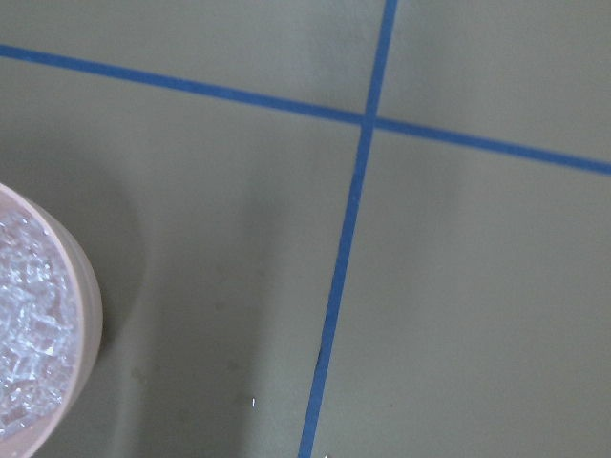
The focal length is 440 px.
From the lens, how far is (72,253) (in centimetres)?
28.5

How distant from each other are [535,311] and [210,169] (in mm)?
290

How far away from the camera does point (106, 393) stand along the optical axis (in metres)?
0.352

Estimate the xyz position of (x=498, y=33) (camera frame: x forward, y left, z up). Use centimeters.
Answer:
(37.4, -16.3, 16.4)

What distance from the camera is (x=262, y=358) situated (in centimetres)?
35.5

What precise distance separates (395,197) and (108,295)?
247mm

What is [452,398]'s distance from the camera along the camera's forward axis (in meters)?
0.354

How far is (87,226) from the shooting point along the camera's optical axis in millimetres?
361

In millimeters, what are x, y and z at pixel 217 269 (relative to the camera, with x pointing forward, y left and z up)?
(359, 73, -34)

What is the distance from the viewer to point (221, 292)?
358 millimetres

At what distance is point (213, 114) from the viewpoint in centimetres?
36.8

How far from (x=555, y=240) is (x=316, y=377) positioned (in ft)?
0.738

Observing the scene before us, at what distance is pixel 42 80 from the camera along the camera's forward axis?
36.8cm

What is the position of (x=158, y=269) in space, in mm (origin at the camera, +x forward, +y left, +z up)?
(359, 120, -34)

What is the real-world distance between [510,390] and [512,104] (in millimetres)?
235

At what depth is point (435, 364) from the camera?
356 millimetres

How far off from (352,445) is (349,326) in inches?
3.66

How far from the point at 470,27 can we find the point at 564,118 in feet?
0.363
